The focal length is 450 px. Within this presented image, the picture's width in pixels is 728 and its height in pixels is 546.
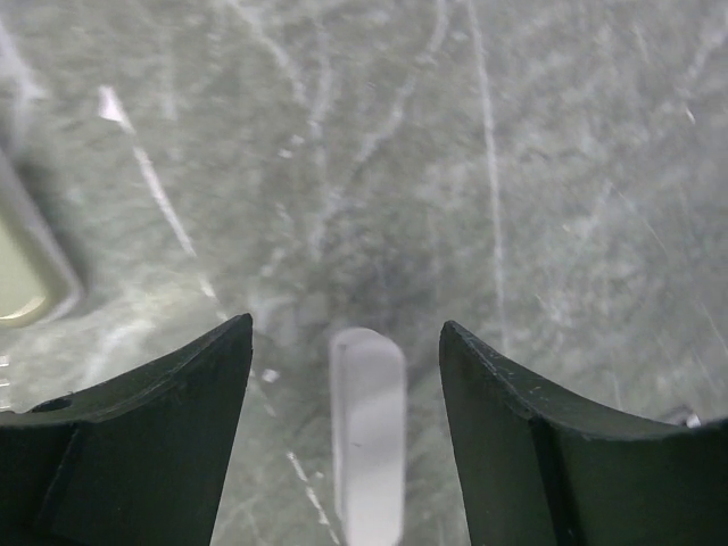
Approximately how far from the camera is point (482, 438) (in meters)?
0.098

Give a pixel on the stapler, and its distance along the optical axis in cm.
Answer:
(366, 445), 20.2 cm

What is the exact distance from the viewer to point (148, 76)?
0.764 ft

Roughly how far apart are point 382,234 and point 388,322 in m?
0.050

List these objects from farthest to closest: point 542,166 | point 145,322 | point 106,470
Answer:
point 542,166, point 145,322, point 106,470

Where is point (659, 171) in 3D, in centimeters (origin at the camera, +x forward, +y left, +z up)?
(29.8, -20.1, 7.1)

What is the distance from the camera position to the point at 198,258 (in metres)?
0.234

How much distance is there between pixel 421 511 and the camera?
0.253 meters

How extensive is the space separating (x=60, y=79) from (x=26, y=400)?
0.162 metres

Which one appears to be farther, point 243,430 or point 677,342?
point 677,342

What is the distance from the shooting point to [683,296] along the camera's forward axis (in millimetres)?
297

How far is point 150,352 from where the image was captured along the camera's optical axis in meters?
0.227

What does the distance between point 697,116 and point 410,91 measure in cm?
21.0

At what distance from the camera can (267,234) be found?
24.2 centimetres

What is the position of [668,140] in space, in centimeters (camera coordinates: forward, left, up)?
(30.0, -20.9, 9.2)

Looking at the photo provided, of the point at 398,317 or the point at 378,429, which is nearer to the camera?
the point at 378,429

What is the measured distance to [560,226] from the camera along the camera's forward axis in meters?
0.280

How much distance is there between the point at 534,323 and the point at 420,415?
90 millimetres
